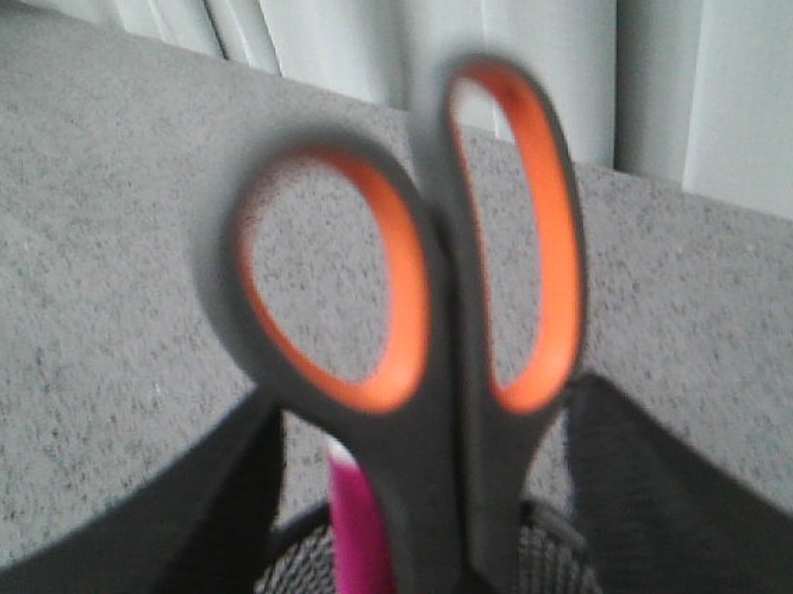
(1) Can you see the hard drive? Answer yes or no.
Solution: no
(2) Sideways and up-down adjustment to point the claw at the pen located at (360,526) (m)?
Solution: left 0.013m, then down 0.012m
